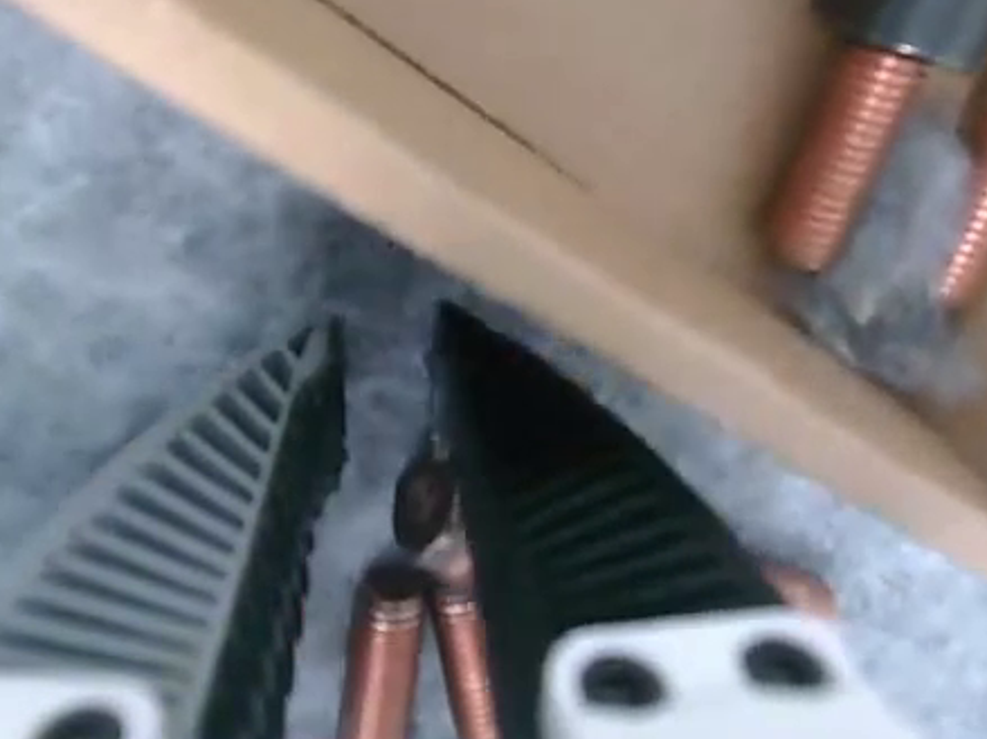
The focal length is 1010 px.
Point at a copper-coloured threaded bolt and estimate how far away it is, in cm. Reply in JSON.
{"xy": [871, 88], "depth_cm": 10.9}
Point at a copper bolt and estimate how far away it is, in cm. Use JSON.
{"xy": [383, 668], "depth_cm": 12.8}
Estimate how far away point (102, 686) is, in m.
0.071
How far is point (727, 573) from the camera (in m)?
0.084
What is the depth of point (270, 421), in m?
0.105
